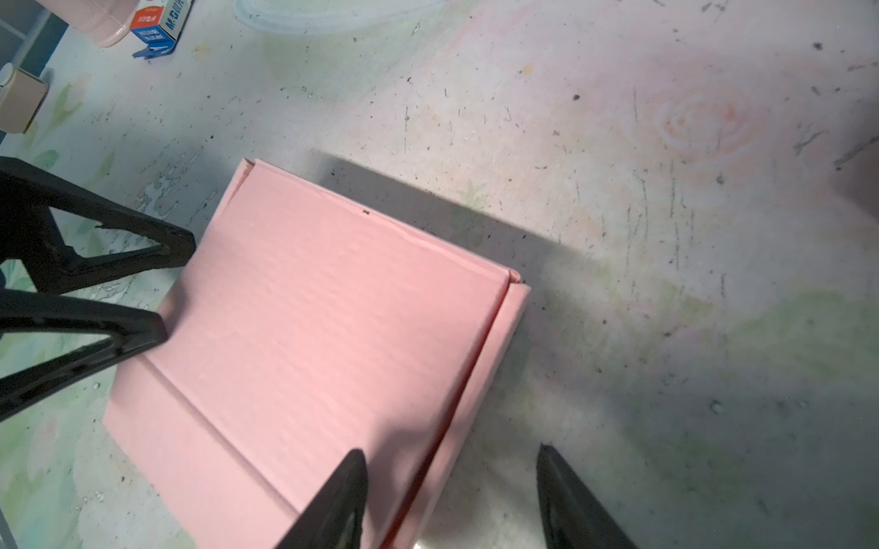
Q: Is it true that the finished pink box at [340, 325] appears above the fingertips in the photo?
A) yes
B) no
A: A
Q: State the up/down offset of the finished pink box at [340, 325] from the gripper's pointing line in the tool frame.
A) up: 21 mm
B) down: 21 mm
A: A
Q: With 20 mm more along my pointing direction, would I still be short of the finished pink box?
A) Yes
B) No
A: A
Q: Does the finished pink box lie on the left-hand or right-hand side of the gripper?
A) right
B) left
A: B
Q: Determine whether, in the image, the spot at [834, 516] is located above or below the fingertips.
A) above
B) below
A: B
